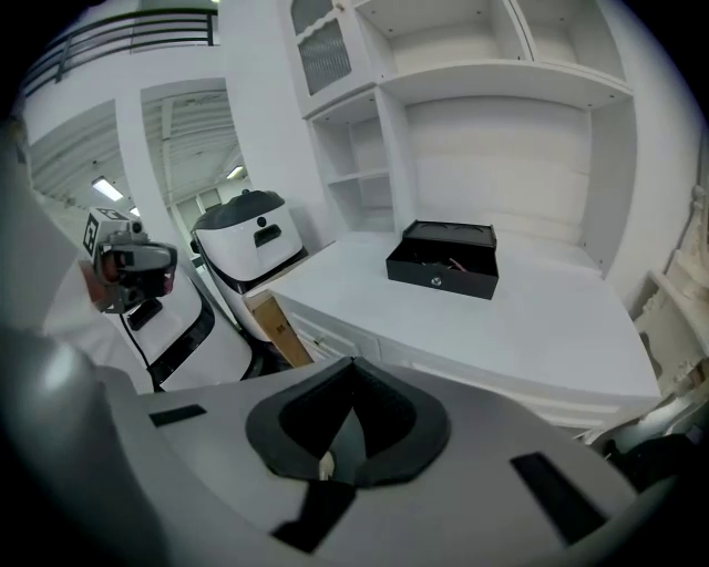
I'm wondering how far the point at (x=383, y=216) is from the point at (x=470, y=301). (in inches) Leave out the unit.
22.9
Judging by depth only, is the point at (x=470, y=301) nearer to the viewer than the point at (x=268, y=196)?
yes
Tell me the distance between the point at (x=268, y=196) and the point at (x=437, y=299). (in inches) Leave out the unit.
36.8
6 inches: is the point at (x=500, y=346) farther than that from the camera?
yes
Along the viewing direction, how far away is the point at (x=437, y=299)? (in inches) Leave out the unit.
12.4
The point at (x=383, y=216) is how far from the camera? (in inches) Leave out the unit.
29.6
